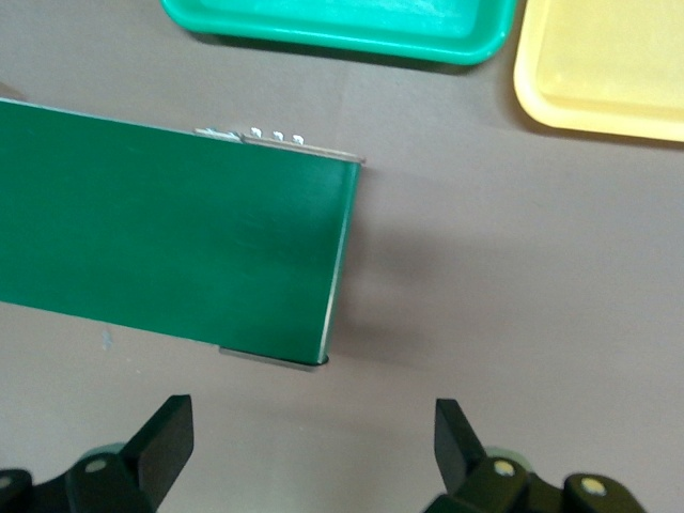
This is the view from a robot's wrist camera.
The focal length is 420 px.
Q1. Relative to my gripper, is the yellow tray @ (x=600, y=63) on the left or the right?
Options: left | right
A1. right

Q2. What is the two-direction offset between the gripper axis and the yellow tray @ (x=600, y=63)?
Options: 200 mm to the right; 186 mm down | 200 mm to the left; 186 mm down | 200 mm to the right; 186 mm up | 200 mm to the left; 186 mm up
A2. 200 mm to the right; 186 mm up

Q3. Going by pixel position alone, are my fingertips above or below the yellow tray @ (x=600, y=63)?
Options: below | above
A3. below

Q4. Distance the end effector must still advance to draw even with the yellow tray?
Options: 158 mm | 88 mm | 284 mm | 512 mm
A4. 158 mm

